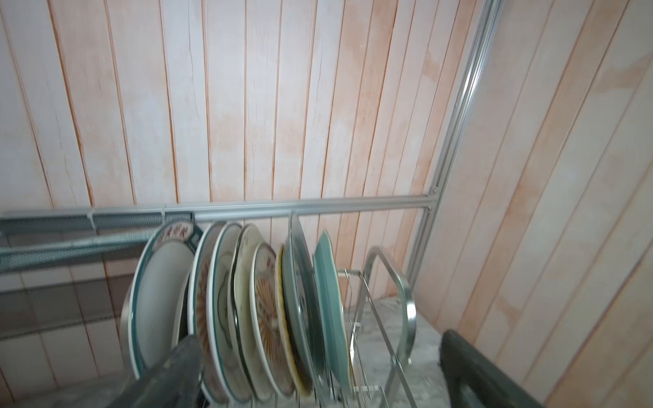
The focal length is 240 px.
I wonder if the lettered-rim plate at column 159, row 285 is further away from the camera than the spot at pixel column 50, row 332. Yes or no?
no

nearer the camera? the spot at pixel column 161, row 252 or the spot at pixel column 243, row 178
the spot at pixel column 161, row 252

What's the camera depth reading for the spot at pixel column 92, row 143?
approximately 16.4 inches

